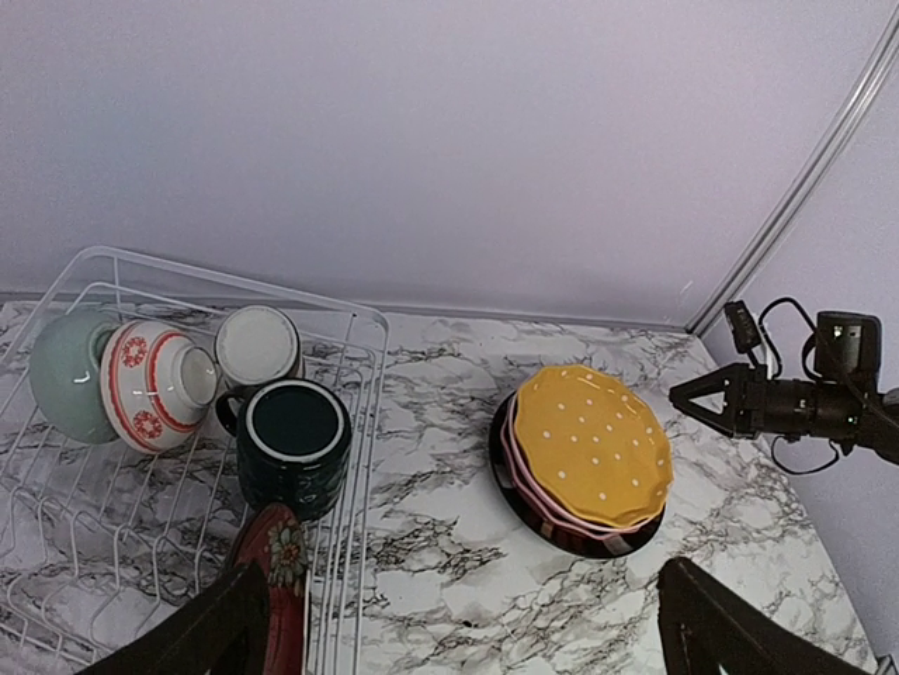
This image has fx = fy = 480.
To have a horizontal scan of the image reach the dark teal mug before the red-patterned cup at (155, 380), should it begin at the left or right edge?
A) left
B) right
B

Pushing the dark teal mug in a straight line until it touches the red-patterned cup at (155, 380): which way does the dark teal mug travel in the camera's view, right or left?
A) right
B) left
B

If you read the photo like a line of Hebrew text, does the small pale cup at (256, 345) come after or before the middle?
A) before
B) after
B

